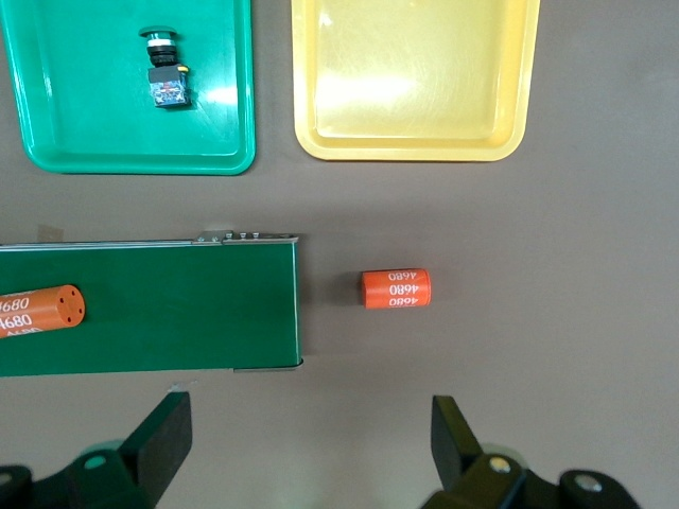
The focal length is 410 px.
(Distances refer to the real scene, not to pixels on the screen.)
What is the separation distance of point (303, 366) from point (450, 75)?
413mm

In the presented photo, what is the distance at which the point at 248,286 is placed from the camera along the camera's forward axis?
460 millimetres

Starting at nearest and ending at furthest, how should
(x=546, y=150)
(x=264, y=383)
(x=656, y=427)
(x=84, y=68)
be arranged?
(x=84, y=68)
(x=546, y=150)
(x=264, y=383)
(x=656, y=427)

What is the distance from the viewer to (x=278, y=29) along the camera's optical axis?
45.4 cm

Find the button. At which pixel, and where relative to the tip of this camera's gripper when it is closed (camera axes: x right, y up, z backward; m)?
(167, 77), offset (-0.176, 0.250, -0.270)

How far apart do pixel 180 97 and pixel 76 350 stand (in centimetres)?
30.9

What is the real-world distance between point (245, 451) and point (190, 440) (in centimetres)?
50.3

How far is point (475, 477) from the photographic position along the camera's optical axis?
0.326ft

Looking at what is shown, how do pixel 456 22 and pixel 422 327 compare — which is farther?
pixel 422 327

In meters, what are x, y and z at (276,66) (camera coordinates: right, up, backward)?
(-0.075, 0.216, -0.464)

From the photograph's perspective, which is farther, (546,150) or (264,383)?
(264,383)

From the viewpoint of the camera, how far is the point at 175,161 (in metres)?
0.472

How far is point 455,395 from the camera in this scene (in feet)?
1.933

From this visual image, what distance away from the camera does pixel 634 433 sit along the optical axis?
624mm

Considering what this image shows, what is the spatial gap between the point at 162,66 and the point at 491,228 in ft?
1.405

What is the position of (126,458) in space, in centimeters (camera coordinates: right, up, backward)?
(-6.0, -5.6, -11.3)

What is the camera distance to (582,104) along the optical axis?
0.493m

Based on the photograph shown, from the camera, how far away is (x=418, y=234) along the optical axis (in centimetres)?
52.5
